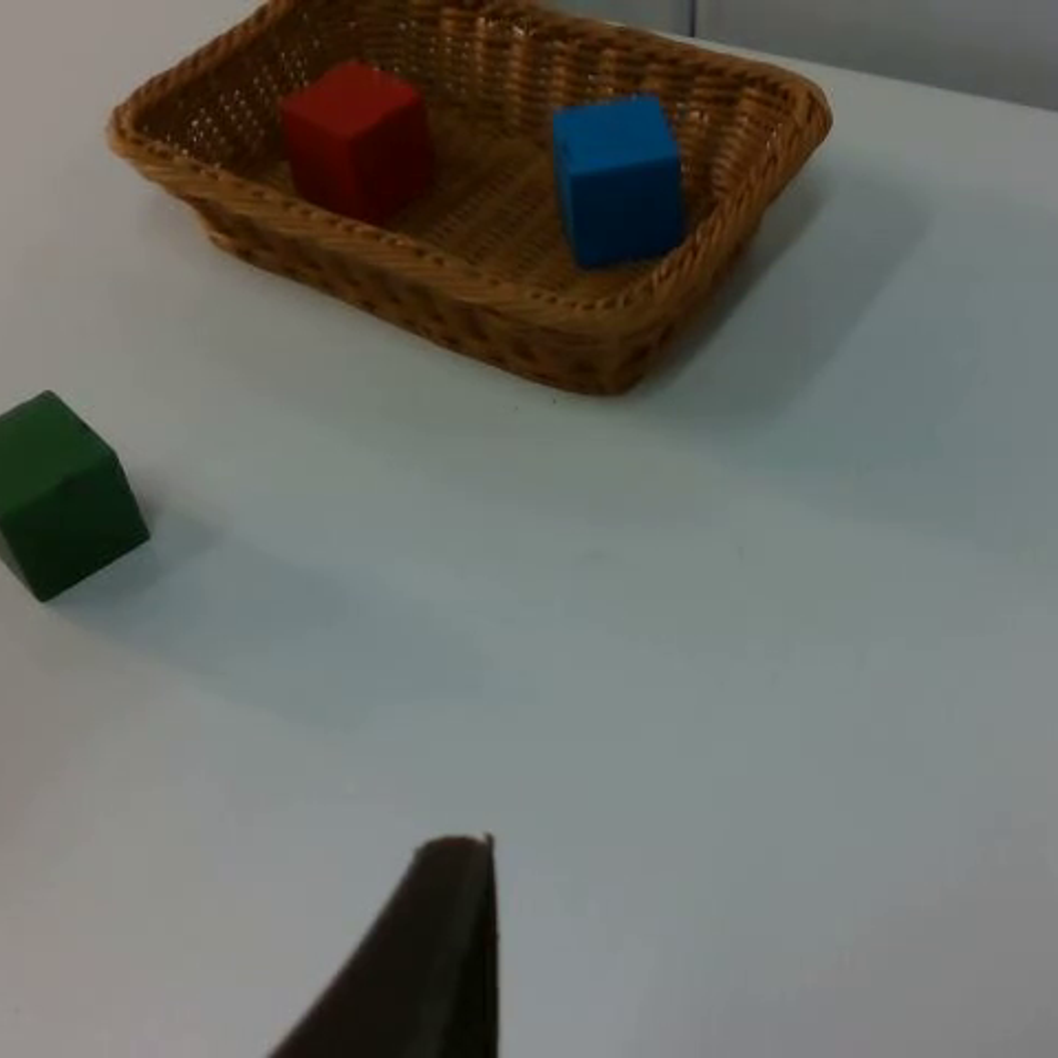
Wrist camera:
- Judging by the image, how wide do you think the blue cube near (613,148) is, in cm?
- 5.2 centimeters
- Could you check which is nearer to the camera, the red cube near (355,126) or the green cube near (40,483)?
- the green cube
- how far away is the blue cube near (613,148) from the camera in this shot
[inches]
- 22.9 inches
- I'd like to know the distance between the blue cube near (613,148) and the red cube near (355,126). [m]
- 0.119 meters
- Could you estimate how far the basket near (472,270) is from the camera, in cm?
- 53.6 centimeters
